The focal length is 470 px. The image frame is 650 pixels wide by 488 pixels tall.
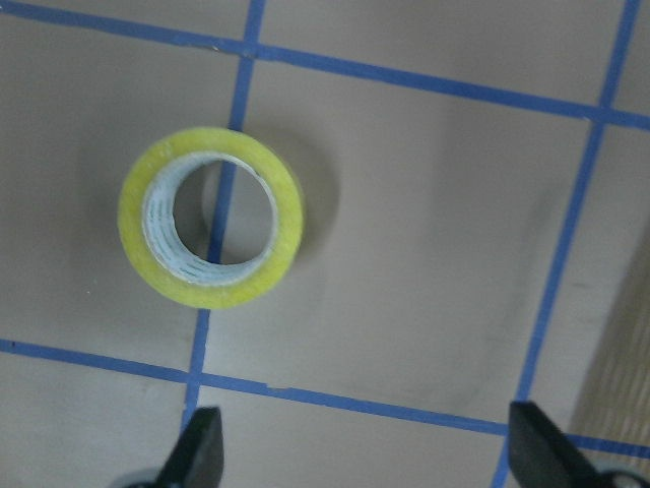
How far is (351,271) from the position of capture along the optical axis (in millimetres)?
334

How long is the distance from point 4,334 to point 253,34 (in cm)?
28.1

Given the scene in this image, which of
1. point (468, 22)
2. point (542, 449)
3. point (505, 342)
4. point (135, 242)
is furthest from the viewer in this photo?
point (505, 342)

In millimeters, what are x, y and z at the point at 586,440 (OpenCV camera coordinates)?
(195, 146, 352)

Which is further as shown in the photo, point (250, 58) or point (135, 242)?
point (250, 58)

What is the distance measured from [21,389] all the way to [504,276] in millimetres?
365

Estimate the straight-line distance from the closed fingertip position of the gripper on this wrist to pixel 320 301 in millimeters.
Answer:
179

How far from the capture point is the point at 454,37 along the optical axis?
30.8 centimetres

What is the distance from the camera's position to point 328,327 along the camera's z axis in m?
0.340

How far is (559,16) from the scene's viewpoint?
0.306 metres

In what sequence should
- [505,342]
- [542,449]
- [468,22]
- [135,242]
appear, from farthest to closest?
[505,342] > [468,22] > [135,242] > [542,449]

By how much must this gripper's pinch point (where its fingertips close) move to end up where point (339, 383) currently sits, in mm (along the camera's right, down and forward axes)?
(-2, 44, 186)

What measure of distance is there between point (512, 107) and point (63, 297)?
0.341 meters

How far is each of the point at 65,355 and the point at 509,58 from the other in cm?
37.5

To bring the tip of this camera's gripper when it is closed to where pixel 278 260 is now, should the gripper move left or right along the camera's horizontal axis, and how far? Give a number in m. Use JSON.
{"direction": "left", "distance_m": 0.041}

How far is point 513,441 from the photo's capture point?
142 mm

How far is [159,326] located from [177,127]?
0.142 m

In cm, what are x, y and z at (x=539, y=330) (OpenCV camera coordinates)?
(15.3, 6.1, 33.9)

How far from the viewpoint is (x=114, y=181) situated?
32.7cm

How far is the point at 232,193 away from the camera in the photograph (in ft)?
1.075

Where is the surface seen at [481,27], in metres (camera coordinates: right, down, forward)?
(0.102, -0.142, 0.307)

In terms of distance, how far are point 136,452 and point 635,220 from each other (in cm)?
40.1

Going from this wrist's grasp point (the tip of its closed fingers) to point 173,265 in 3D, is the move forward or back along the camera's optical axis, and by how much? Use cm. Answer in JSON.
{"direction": "forward", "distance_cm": 13.2}

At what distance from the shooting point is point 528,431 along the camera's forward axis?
131mm

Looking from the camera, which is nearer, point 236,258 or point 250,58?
point 250,58

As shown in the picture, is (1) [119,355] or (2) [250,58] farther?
(1) [119,355]

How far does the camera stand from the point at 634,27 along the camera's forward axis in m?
0.306
